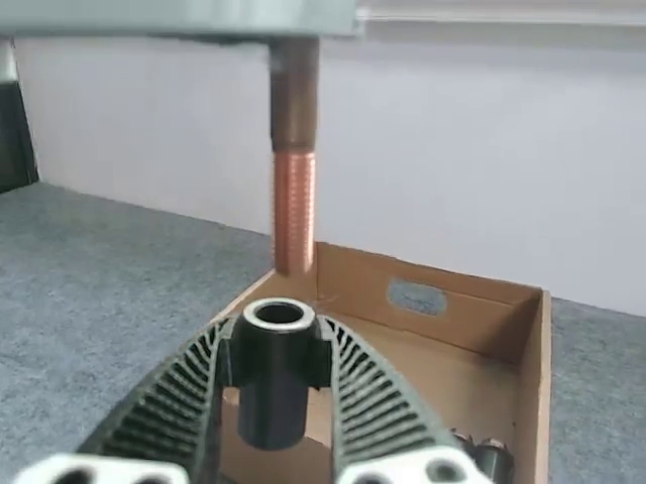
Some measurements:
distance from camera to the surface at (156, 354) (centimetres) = 34.4
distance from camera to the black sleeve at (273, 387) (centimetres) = 11.5
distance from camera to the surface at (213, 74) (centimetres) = 53.0
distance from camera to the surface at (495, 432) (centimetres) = 28.7
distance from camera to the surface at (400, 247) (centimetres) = 52.2
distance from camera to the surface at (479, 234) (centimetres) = 47.8
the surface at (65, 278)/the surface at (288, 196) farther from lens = surface at (65, 278)
